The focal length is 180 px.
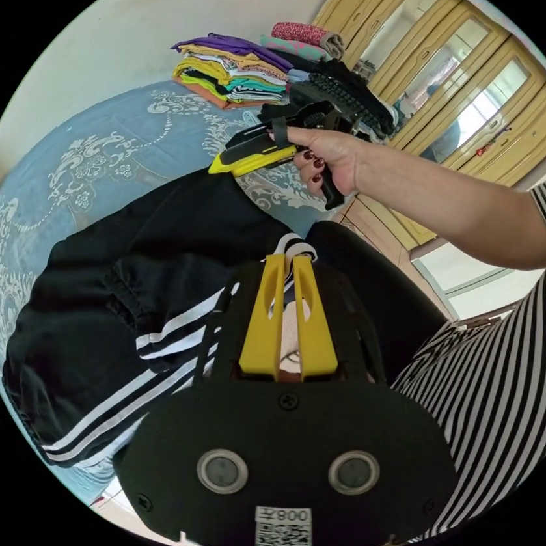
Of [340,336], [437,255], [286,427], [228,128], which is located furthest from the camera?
[437,255]

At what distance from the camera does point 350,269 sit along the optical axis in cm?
37.8

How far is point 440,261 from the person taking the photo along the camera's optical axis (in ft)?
4.43

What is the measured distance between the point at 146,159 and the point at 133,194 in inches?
5.23

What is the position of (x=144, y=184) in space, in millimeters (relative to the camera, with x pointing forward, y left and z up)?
(359, 323, 211)

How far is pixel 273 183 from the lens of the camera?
1.567ft

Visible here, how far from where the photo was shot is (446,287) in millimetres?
1479

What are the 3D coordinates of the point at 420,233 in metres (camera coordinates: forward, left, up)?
(1.445, -1.472, 0.387)

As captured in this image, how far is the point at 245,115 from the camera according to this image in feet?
1.58

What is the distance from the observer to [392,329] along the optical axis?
0.995 ft

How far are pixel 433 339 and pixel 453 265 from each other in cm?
181.3

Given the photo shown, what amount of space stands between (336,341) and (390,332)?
32.2 cm

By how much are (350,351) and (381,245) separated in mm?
1843

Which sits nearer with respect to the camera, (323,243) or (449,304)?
(323,243)

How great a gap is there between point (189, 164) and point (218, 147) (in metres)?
0.12

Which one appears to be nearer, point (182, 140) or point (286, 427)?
point (286, 427)

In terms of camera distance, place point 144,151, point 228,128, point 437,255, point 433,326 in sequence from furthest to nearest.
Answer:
point 437,255 → point 228,128 → point 144,151 → point 433,326

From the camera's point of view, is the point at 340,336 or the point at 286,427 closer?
the point at 286,427

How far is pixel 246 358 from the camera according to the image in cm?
6.7

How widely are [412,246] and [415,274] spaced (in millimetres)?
322

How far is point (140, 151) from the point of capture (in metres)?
0.38

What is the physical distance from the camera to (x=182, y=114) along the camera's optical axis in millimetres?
482

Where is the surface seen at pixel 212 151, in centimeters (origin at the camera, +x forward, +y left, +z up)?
(45.6, 18.6, 35.5)
